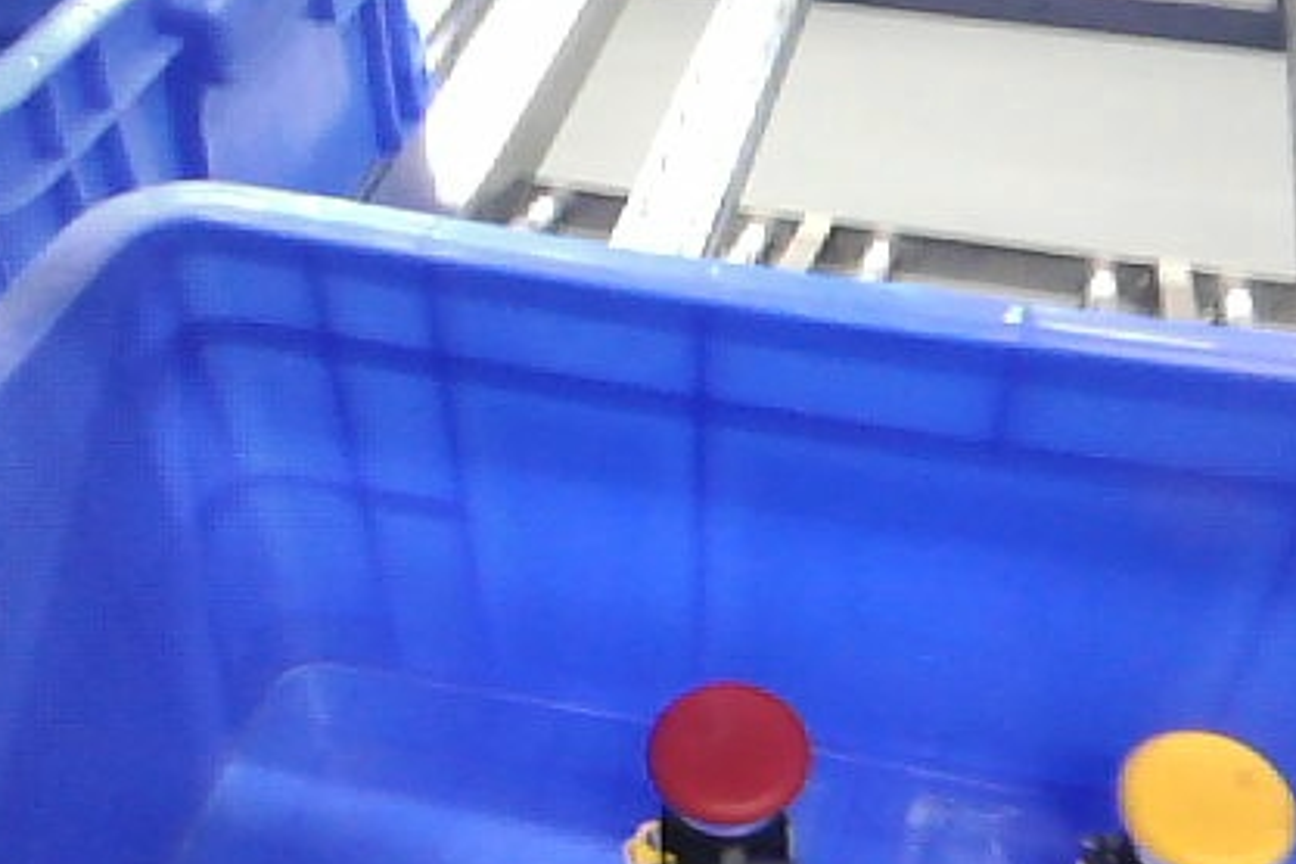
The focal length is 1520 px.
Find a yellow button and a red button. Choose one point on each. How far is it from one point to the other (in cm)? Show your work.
Yellow button: at (1207, 806), depth: about 33.0 cm
Red button: at (728, 744), depth: about 34.3 cm
Difference in the image plane: about 10.4 cm
Depth difference = 34.3 - 33.0 = 1.3 cm
Straight-line distance = sqrt(difference in the image plane^2 + depth difference^2) = sqrt(10.4^2 + 1.3^2) = 10.5 cm
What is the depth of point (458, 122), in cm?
63.3
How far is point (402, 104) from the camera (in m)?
0.618
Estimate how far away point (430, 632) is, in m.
0.427
